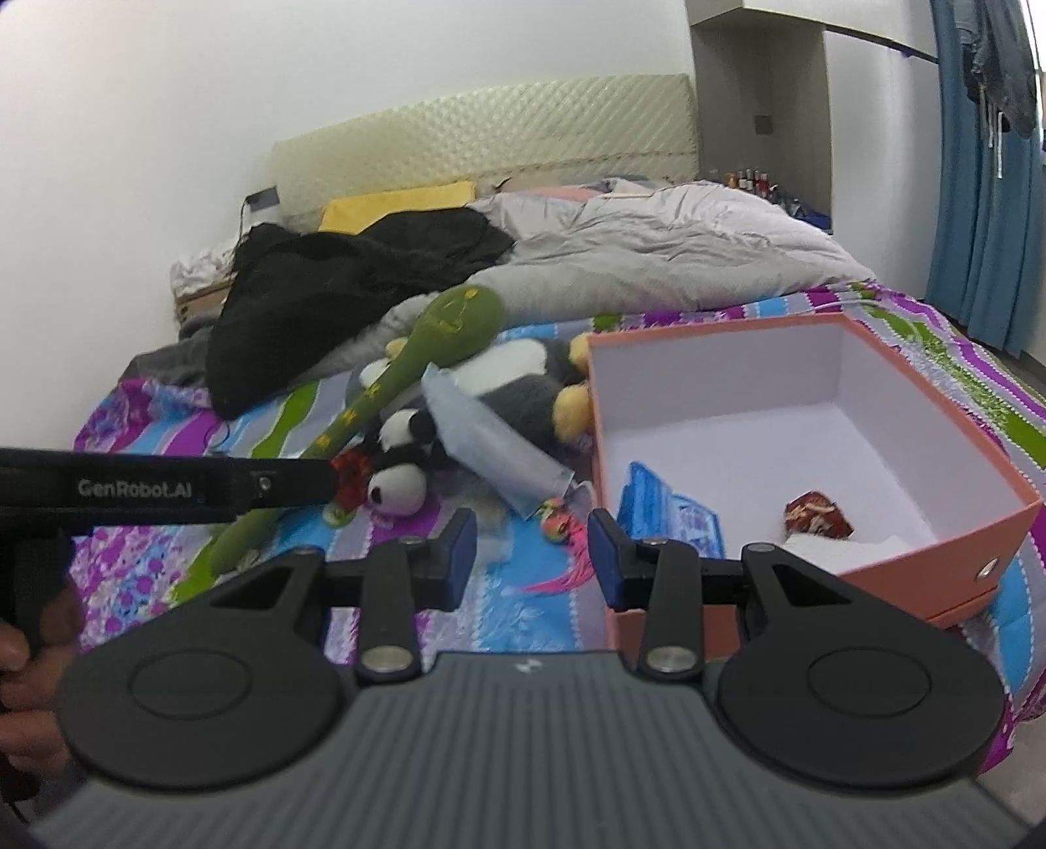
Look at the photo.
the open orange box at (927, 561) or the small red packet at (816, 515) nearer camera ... open orange box
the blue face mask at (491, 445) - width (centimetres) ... 5
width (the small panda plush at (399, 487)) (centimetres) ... 8
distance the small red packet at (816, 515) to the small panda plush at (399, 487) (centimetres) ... 37
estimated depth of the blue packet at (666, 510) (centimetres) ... 35
